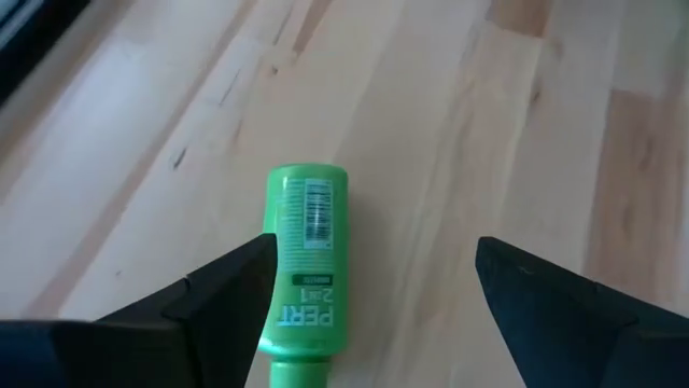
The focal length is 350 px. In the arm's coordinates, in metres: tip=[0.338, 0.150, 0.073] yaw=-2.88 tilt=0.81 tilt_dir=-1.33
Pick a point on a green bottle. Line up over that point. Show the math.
Green bottle: at (307, 259)
Going straight down, the gripper lands at: (367, 294)
Gap right in the image ≈ -0.026 m
Gap up in the image ≈ 0.009 m
Image right, in the arm's axes = (cos(yaw), sin(yaw)) = (cos(-2.88), sin(-2.88)) = (-0.966, -0.259)
Image up, in the arm's axes = (-sin(yaw), cos(yaw)) = (0.259, -0.966)
Move = gap right × image right + gap up × image up = -0.026 × (-0.966, -0.259) + 0.009 × (0.259, -0.966) = (0.027, -0.002) m
New position = tip + move = (0.338, 0.150) + (0.027, -0.002) = (0.365, 0.148) m
Distance to move = √(0.027² + (-0.002)²) = 0.027 m
Lined up to begin with (within 0.02 m)? 0.027 ≥ 0.02, so no
